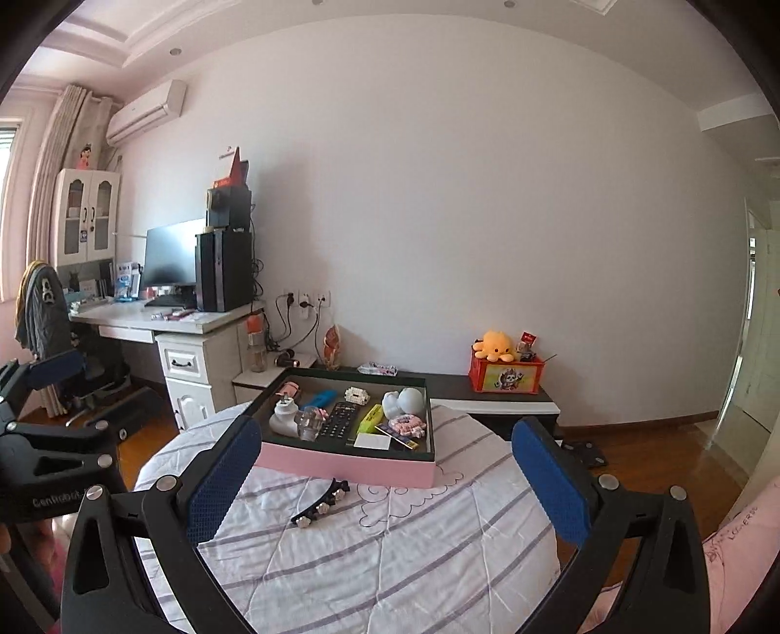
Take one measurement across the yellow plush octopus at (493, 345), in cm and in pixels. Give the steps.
Physical size ≈ 13.7 cm
Opposite edges: (493, 331), (493, 362)
Size in the image = 362 − 331 = 31 px
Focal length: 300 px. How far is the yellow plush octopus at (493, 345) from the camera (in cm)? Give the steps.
Depth = focal length × physical size ÷ size in the image = 300 × 13.7 ÷ 31 = 132.6 cm
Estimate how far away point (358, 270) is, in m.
1.440
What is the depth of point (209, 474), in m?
0.069
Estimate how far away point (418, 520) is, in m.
0.296
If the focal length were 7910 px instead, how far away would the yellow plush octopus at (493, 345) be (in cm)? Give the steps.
Depth = focal length × physical size ÷ size in the image = 7910 × 13.7 ÷ 31 = 3495.7 cm
